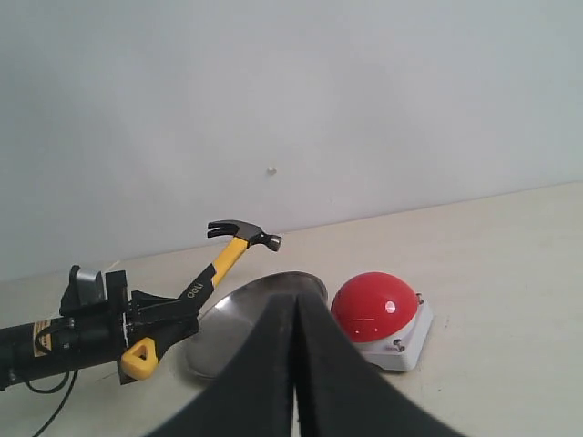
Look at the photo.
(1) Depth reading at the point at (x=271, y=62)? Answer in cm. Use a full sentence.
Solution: The estimated depth of the point at (x=271, y=62) from the camera is 69.2 cm.
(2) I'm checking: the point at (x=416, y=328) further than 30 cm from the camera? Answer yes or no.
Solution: Yes
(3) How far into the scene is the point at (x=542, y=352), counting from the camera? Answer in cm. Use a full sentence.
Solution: Seen from the camera, the point at (x=542, y=352) lies at a depth of 39.1 cm.
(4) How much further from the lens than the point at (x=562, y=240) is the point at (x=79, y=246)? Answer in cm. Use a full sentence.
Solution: In this image, the point at (x=79, y=246) is behind the point at (x=562, y=240) by roughly 62.4 cm.
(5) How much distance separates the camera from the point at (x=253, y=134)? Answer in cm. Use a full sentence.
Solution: The photo places the point at (x=253, y=134) at a depth of 77.1 cm.
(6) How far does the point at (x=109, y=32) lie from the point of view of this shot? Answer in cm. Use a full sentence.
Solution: The point at (x=109, y=32) is at a depth of 77.7 cm.
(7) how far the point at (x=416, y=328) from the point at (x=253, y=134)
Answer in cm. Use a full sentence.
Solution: The segment joining the point at (x=416, y=328) and the point at (x=253, y=134) has a length of 45.1 cm.
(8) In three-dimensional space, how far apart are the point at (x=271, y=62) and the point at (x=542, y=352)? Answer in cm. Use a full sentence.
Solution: The estimated distance from the point at (x=542, y=352) to the point at (x=271, y=62) is 52.0 cm.
